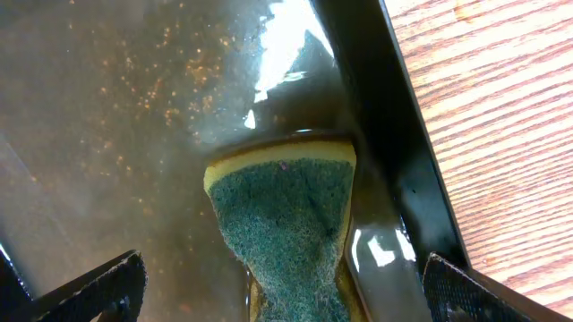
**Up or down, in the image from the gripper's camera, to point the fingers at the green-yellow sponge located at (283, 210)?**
up

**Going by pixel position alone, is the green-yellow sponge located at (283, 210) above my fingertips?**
yes

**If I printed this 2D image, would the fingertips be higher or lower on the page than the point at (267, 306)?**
higher

